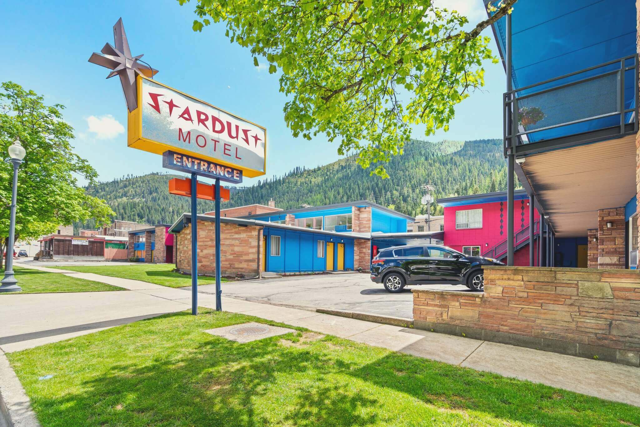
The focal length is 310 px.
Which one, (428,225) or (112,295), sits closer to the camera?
(112,295)

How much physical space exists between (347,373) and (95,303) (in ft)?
29.3

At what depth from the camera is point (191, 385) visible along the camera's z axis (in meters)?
3.47

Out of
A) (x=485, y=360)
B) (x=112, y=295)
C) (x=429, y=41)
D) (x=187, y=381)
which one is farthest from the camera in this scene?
(x=112, y=295)

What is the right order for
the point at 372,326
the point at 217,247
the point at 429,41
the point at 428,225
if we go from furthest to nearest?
1. the point at 428,225
2. the point at 217,247
3. the point at 372,326
4. the point at 429,41

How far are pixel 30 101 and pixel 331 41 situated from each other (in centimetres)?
2237

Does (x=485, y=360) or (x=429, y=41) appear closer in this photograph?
(x=485, y=360)

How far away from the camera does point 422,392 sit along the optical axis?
331cm

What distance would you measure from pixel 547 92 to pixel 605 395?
4.75m

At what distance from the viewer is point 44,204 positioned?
17297 millimetres

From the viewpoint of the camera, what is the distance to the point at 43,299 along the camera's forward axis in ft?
32.1

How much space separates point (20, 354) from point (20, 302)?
21.0ft

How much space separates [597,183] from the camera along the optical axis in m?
7.28

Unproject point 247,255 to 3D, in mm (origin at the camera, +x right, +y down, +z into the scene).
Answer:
(-4454, 2608, 19156)

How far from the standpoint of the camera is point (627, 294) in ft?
13.9

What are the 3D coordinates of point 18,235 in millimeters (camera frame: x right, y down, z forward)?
(-19203, 1392, 19719)

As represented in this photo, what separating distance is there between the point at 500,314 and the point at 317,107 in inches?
191

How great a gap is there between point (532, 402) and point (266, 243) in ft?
58.9

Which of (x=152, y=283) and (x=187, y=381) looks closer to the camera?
(x=187, y=381)

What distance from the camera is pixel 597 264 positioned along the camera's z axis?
38.5 feet

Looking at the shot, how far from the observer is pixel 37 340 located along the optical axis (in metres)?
5.38

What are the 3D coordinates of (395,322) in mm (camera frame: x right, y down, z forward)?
(1603, 2327, 6609)

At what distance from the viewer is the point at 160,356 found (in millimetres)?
4395
